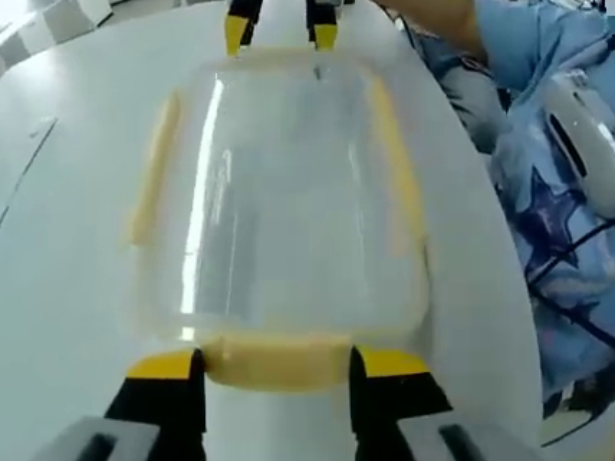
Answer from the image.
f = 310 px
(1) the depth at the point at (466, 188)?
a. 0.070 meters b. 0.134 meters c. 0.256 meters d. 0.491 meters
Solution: c. 0.256 meters
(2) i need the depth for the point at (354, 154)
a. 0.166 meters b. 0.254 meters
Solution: b. 0.254 meters
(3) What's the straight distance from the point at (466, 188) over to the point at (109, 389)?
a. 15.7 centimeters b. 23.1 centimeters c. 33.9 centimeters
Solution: c. 33.9 centimeters
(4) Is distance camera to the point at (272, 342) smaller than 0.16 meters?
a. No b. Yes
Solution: b. Yes
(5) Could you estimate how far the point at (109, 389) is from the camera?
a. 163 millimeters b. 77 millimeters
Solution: a. 163 millimeters
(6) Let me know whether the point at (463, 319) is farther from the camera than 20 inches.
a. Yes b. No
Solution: b. No
